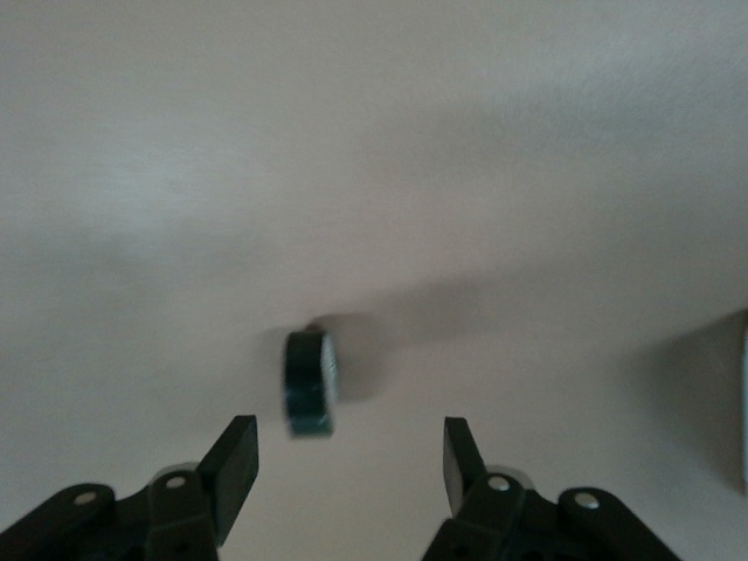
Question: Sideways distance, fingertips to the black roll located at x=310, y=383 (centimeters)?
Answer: left by 2.0

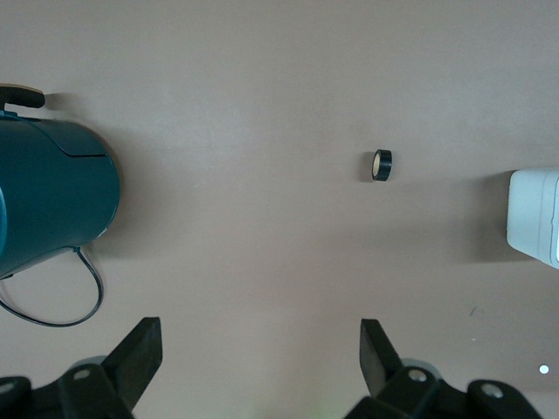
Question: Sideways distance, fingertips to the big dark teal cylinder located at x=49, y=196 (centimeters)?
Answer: left by 29.3

